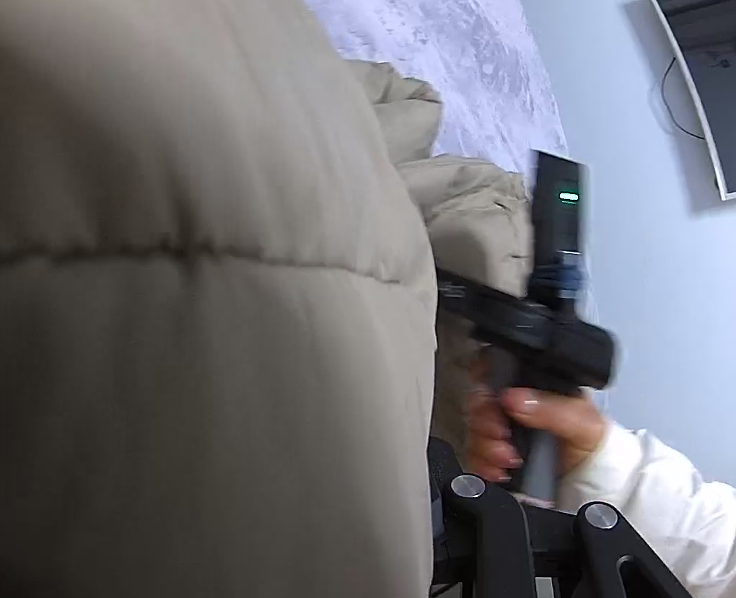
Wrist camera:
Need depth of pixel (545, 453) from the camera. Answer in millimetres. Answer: approximately 226 millimetres
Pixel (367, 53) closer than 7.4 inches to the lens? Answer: no
